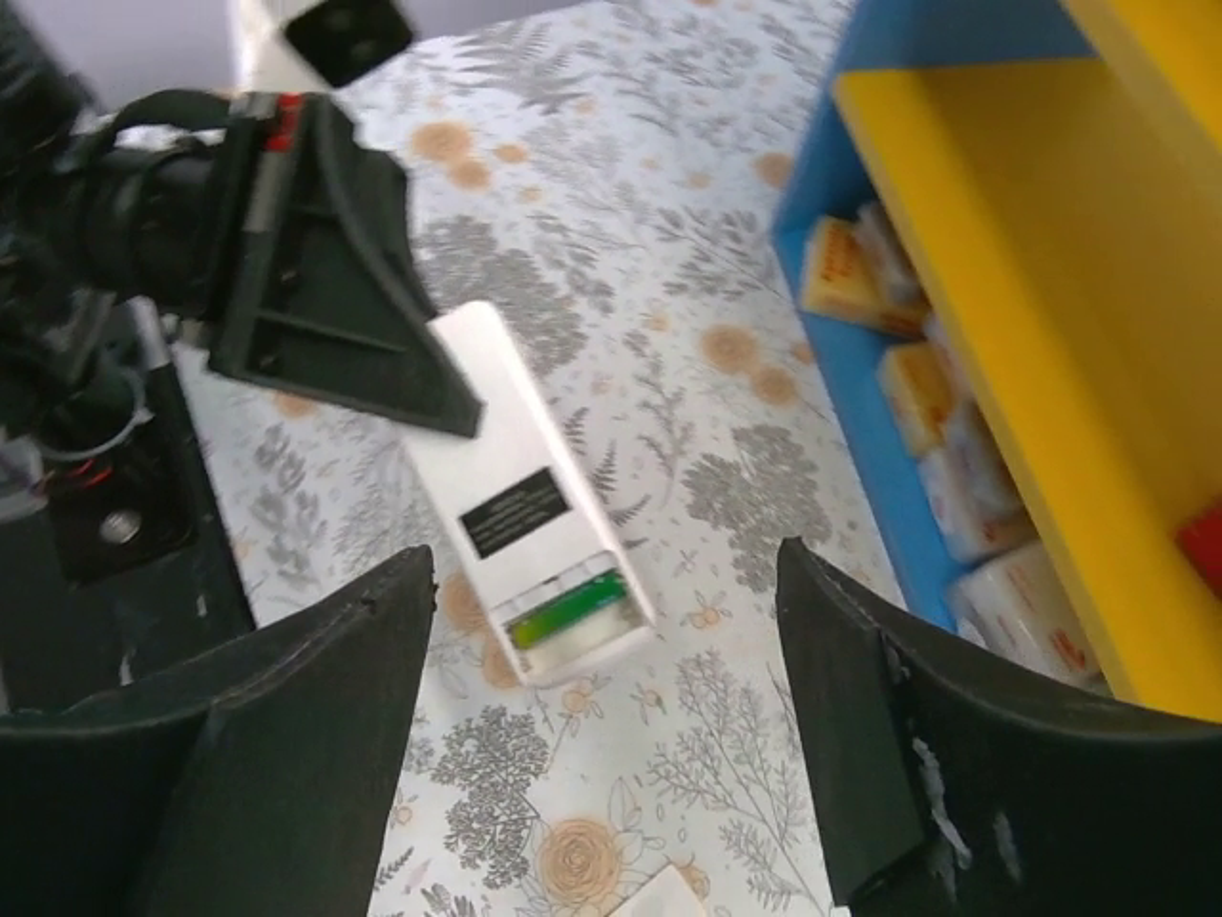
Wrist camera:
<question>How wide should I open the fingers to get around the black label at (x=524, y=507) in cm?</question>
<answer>1.6</answer>
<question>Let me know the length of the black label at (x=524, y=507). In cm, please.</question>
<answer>3.4</answer>
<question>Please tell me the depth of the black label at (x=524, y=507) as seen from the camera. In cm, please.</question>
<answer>25.5</answer>
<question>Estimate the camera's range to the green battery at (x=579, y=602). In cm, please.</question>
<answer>25.5</answer>
